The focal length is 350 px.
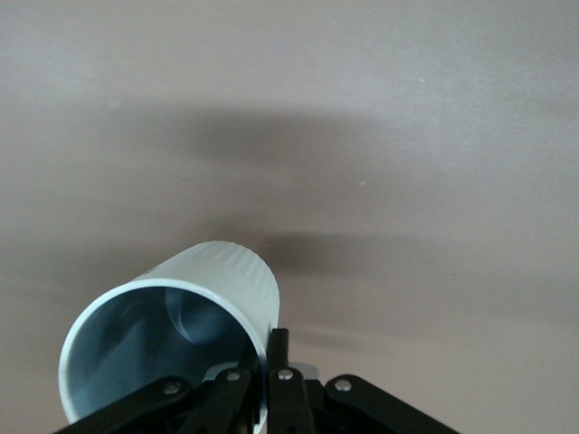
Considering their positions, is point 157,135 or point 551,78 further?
point 157,135

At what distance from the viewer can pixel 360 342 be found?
28.2 centimetres

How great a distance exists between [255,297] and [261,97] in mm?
147

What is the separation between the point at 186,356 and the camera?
0.655 ft

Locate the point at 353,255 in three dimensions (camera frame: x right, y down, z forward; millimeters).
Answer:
(46, 28, 263)

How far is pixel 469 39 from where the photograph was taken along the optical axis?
8.39 inches

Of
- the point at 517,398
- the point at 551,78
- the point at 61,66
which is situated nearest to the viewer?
the point at 551,78

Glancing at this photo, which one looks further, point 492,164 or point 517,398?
point 517,398

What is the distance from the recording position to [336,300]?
0.28 m

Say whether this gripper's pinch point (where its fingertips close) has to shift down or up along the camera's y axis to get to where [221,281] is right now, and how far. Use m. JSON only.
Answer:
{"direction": "up", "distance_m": 0.034}

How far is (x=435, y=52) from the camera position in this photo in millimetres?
218

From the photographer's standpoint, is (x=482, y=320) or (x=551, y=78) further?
(x=482, y=320)

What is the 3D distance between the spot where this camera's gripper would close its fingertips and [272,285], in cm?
3.9

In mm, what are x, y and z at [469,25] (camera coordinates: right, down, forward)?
(109, -117, 211)

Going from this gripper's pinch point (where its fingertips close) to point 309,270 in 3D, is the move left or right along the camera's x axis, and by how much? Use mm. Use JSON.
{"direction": "right", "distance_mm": 25}

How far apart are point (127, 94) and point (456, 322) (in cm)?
29.9

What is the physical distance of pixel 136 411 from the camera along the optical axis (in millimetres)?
98

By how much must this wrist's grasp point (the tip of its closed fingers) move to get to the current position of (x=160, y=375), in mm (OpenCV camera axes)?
(-57, 21, 15)

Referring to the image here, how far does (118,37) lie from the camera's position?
0.24m

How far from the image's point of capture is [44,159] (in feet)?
0.91

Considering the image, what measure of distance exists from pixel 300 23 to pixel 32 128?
0.723 ft

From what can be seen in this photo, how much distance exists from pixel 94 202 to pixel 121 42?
123 mm

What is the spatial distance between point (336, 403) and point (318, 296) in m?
0.17

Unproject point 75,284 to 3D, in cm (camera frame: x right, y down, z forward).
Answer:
(-19.0, 5.8, 30.5)

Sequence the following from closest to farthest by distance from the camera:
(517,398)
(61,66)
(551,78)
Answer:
(551,78), (61,66), (517,398)

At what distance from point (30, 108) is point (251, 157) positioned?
17.6 cm

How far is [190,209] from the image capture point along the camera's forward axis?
27.0 cm
